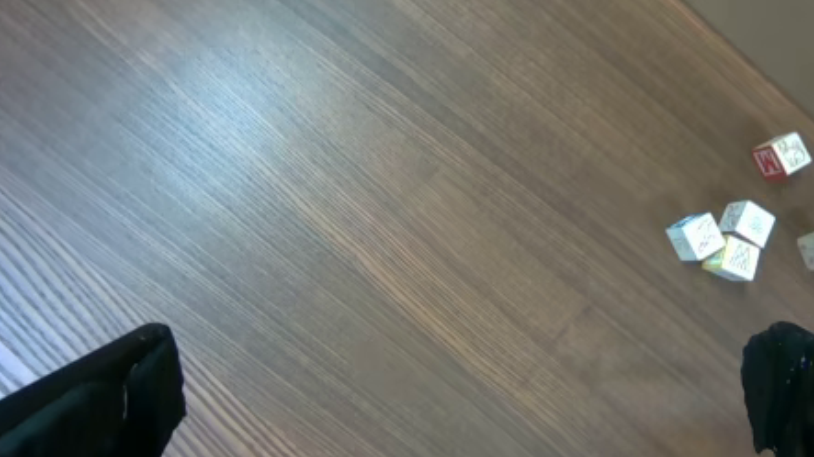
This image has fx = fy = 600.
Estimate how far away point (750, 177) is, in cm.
54.8
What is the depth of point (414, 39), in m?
0.509
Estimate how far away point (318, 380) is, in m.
0.435
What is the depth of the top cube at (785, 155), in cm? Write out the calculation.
Physical size ~ 4.2 cm
Edge pixels: (760, 168), (804, 146)
Size in the image = sqrt((804 - 760)**2 + (168 - 146)**2) = 49 px
Depth = focal length * physical size / size in the image = 600 * 4.2 / 49 = 51.4 cm
